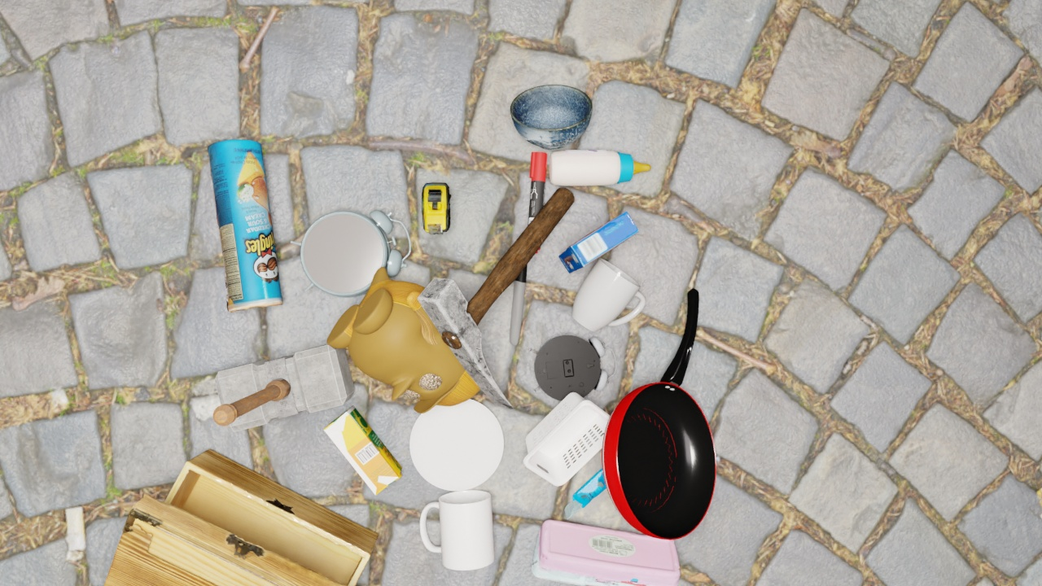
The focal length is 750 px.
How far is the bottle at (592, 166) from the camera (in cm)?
107.1
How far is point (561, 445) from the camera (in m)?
1.02
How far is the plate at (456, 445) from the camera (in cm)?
107.8
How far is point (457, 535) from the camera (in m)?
1.02
